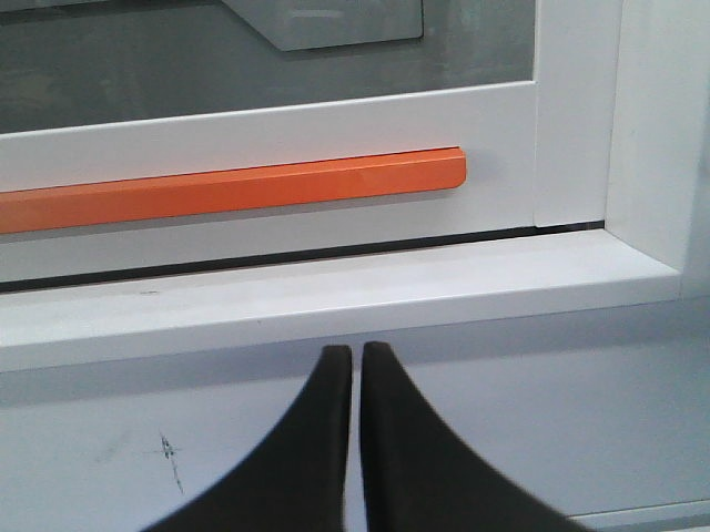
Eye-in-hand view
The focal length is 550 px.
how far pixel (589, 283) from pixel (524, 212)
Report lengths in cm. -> Measured point to point, pixel (589, 283) and pixel (524, 212) are 7.6 cm apart.
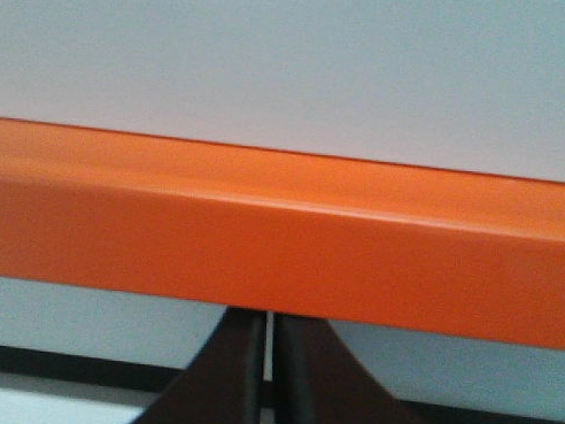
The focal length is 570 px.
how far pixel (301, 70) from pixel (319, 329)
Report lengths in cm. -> Measured point to point, pixel (301, 70) and pixel (319, 329) are 4.7 cm apart.
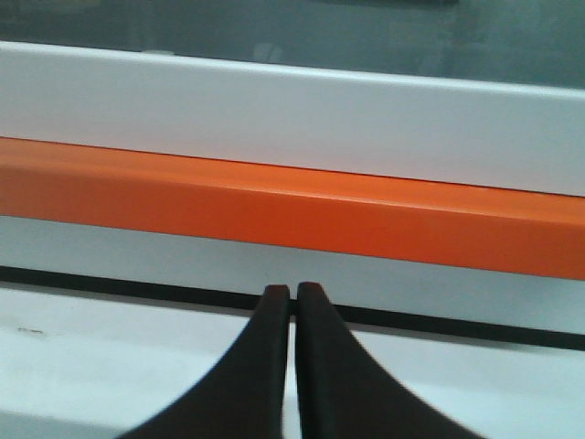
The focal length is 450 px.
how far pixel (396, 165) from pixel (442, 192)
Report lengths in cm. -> Measured point to point, pixel (396, 165) and pixel (442, 192) are 2.1 cm apart.
